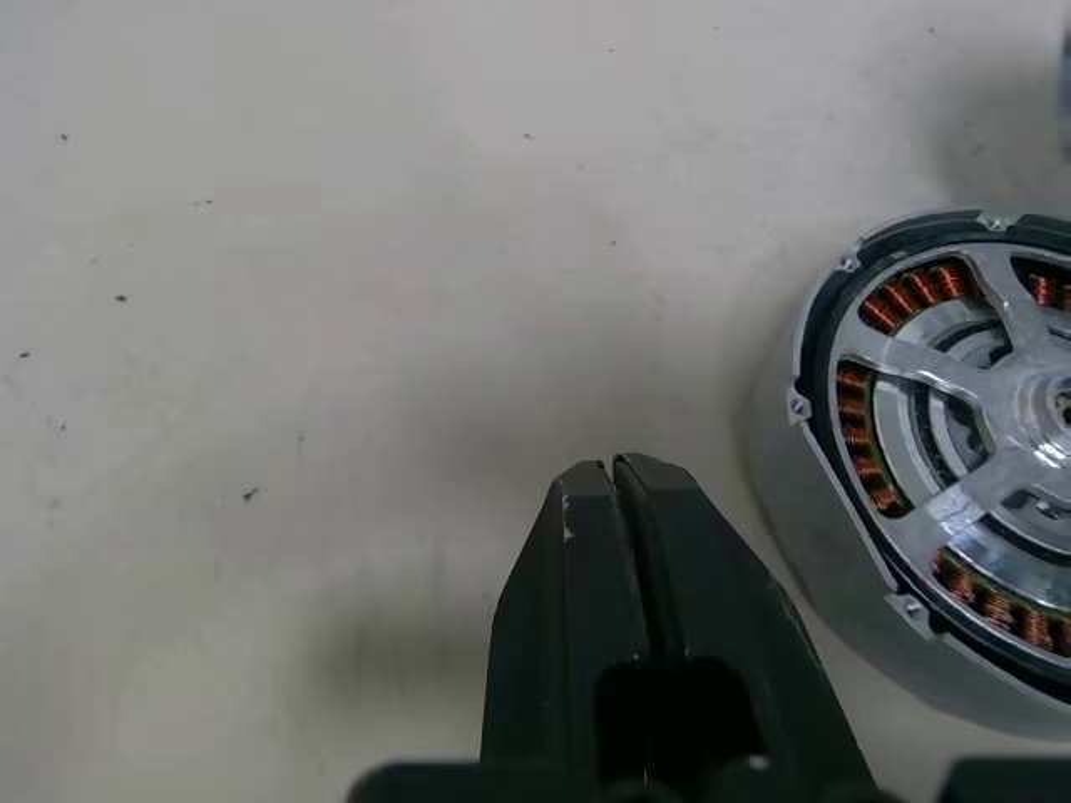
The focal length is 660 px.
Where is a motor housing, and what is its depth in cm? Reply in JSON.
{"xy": [948, 462], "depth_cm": 10.9}
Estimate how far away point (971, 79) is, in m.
0.18
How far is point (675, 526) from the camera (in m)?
0.08
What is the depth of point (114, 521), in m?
0.11
